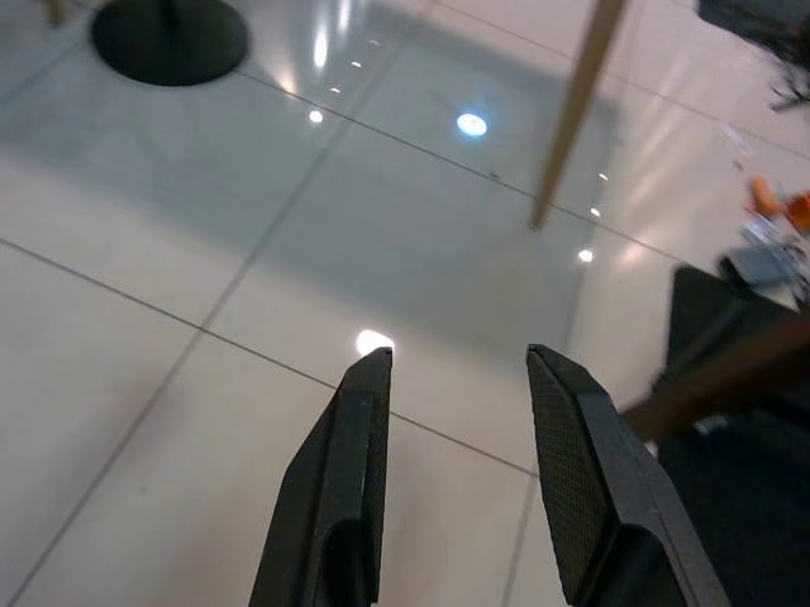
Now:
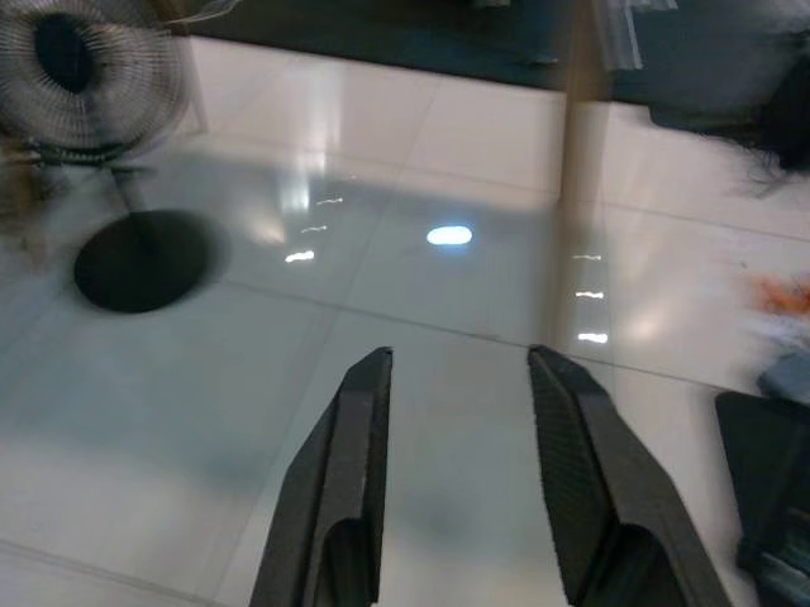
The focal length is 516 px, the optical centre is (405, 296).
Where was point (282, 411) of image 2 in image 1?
[283, 197]
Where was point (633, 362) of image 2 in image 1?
[612, 224]
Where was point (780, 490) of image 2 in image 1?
[706, 345]
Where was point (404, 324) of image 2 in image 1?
[408, 148]
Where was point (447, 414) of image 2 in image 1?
[433, 229]
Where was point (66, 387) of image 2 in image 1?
[81, 136]
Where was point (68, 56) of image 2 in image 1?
out of view
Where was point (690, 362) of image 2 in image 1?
[663, 235]
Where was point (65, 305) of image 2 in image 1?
[81, 62]
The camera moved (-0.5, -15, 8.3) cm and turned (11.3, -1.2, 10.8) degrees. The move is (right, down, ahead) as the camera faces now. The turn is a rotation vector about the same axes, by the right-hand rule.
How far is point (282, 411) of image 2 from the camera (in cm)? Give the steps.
In image 1: (283, 197)
Lens distortion: small
With the camera's turn undone = (283, 197) rotated by (-11.3, 1.2, -10.8) degrees = (289, 323)
Disparity in y = 323 - 411 = -88 px
Pixels from centre = 323 - 296 = 27 px
Depth = (focal length × move down - pixels from centre × move ahead) / disparity = (516 × (-15) - 27 × 8.3) / (-88) = (-7740 - 224.1) / (-88) = -7964.1 / (-88) = 90.5 cm
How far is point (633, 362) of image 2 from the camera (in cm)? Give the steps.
In image 1: (612, 224)
Lens distortion: small
With the camera's turn undone = (612, 224) rotated by (-11.3, 1.2, -10.8) degrees = (614, 287)
Disparity in y = 287 - 362 = -75 px
Pixels from centre = 287 - 296 = -9 px
Depth = (focal length × move down - pixels from centre × move ahead) / disparity = (516 × (-15) - (-9) × 8.3) / (-75) = (-7740 - (-74.7)) / (-75) = -7665.3 / (-75) = 102.2 cm
